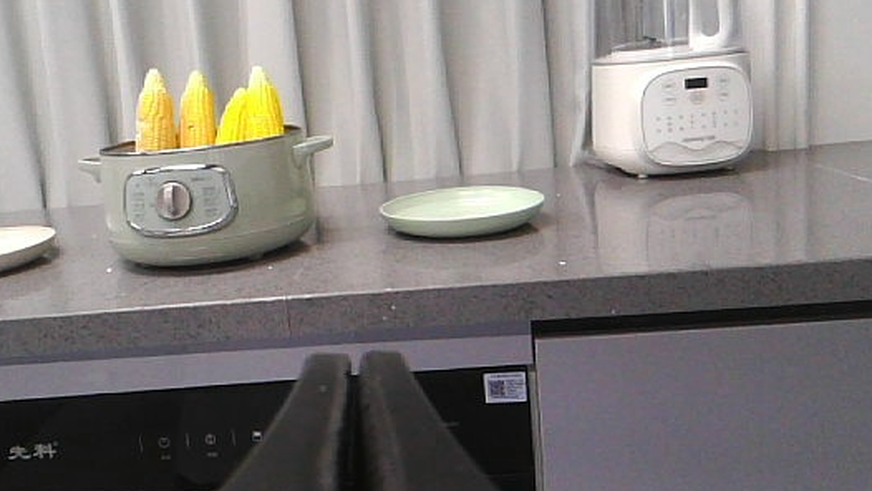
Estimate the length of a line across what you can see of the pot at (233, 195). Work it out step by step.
Physical size ≈ 23.5 cm
Edge pixels: (104, 208), (312, 188)
Size in pixels = √((312 − 104)² + (208 − 188)²) = 209 px
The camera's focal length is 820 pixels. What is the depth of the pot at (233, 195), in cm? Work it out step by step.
Depth = focal length × physical size / size in pixels = 820 × 23.5 / 209 = 92.2 cm
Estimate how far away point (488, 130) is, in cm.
136.6
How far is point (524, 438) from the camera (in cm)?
80.0
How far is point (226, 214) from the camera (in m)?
0.89
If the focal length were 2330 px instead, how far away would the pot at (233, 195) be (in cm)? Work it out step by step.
Depth = focal length × physical size / size in pixels = 2330 × 23.5 / 209 = 262.0 cm
